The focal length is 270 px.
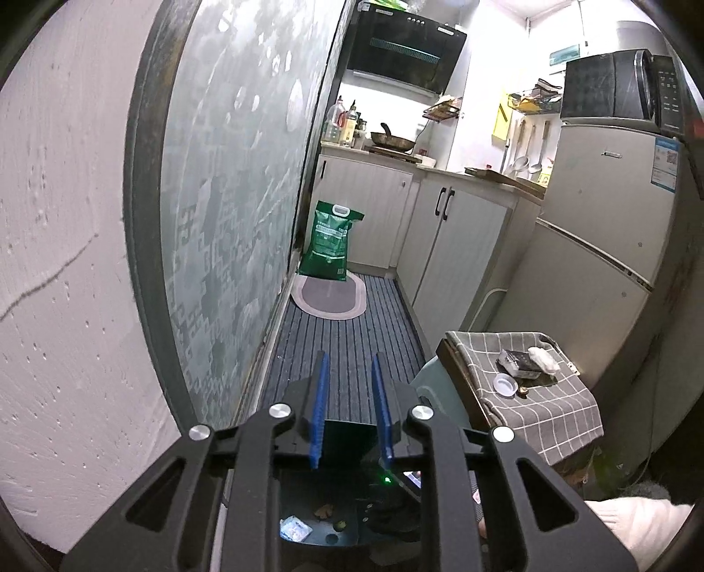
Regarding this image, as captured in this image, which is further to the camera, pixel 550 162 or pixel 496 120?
pixel 496 120

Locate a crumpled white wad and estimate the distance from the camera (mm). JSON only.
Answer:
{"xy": [543, 358], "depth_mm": 363}

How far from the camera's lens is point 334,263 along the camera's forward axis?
148.5cm

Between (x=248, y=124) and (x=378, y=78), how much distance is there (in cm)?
175.9

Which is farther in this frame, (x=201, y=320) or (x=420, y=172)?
(x=420, y=172)

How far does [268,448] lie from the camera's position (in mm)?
62

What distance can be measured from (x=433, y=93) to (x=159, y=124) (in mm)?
2052

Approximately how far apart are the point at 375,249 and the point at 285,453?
1.592 metres

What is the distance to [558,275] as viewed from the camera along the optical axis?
0.498m

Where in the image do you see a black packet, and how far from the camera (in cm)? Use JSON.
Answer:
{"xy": [518, 363], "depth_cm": 34.5}

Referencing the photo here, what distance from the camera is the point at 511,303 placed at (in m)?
0.675

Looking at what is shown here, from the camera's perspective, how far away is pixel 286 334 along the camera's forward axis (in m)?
1.037

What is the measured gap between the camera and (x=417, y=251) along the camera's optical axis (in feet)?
4.417

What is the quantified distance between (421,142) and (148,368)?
2.062m

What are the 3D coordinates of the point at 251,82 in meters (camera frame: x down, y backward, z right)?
(-0.274, -0.258, -0.128)

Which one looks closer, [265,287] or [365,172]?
[265,287]

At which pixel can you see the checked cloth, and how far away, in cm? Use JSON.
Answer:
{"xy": [549, 395], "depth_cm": 32.3}

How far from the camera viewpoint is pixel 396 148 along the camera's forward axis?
60.12 inches

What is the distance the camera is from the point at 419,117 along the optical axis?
1631 mm

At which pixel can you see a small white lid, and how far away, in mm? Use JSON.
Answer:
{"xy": [504, 384], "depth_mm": 340}

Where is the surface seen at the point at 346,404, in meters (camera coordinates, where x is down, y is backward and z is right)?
(0.353, -0.796, -0.012)
